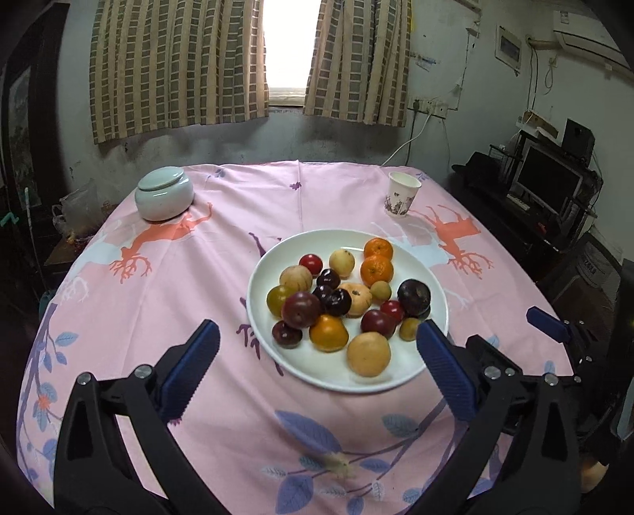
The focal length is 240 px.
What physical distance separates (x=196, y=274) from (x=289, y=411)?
0.769 ft

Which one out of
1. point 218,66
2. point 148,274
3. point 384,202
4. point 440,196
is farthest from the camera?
point 218,66

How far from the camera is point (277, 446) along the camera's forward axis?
0.17 metres

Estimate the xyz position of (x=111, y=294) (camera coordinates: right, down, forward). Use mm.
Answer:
(-318, 66, 273)

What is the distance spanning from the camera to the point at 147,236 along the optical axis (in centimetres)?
39.3

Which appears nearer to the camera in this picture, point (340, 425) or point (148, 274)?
point (340, 425)

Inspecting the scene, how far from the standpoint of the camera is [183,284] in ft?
1.03

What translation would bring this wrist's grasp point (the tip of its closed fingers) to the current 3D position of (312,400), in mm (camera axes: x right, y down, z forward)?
(-4, 116, 83)

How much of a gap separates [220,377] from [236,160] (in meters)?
1.07

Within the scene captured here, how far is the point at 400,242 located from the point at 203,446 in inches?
16.97

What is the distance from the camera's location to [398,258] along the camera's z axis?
36.7 centimetres

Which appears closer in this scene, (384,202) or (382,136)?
(384,202)

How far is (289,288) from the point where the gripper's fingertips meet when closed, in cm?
15.1

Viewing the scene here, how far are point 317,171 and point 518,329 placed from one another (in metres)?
0.59

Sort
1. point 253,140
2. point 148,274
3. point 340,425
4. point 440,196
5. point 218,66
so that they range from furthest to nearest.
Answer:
point 253,140 → point 218,66 → point 440,196 → point 148,274 → point 340,425

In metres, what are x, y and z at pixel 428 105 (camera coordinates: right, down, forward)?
(0.588, -0.766, 1.012)

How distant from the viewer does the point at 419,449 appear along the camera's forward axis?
0.557 ft

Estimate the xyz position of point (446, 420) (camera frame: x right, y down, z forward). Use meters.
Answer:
(0.142, 0.186, 0.191)

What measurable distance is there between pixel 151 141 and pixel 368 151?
3.611 feet

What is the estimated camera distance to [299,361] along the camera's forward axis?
240mm

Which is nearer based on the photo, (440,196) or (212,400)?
(212,400)

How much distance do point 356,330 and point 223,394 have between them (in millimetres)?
171

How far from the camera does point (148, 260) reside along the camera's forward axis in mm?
342

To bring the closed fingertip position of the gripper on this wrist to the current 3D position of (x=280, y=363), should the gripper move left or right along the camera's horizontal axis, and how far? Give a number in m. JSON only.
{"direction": "left", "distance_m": 0.035}

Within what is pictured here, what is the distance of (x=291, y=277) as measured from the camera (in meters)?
0.30

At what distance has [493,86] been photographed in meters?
0.91

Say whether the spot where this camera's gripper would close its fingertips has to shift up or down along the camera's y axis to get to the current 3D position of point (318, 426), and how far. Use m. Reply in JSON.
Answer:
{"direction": "down", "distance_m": 0.135}
